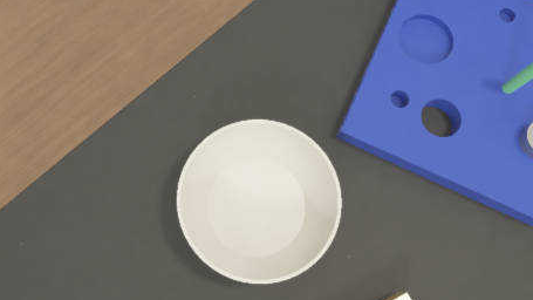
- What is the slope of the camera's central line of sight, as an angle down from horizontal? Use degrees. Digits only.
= 75
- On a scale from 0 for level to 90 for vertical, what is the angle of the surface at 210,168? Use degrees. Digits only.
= 61
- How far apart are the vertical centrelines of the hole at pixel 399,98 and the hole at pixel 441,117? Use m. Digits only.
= 0.032
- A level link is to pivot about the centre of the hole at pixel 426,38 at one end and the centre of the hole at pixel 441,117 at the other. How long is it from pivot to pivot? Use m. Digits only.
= 0.063
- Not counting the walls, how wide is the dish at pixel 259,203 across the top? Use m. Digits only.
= 0.102
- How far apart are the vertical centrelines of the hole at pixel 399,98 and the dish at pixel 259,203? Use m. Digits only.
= 0.131
